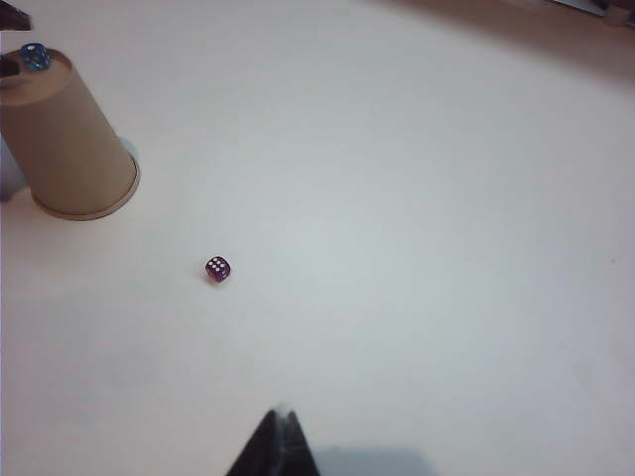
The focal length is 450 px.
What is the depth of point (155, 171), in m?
0.347
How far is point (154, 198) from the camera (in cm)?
33.3
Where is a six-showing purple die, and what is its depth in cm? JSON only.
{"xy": [216, 267], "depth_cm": 29.1}
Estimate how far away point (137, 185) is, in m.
0.337
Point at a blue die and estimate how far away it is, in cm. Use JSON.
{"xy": [34, 54], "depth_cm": 26.5}
